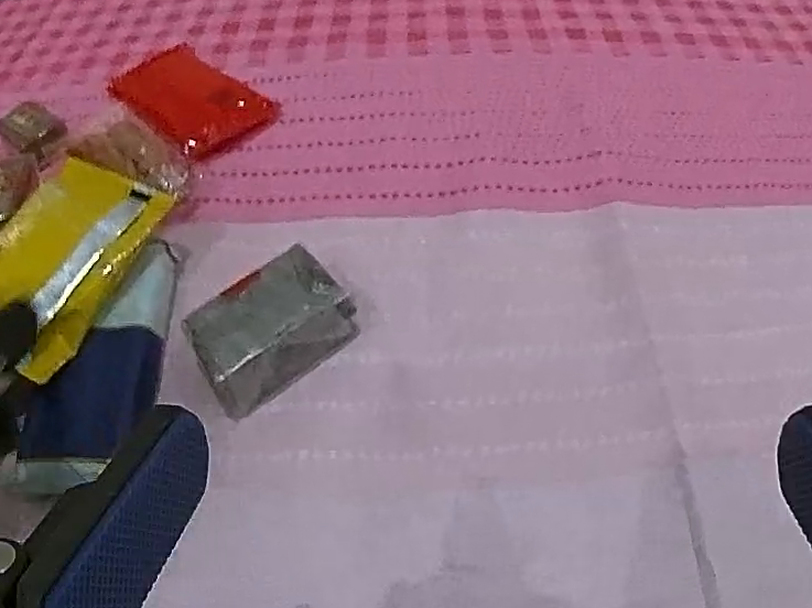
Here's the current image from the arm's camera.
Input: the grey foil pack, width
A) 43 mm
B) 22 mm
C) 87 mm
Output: A
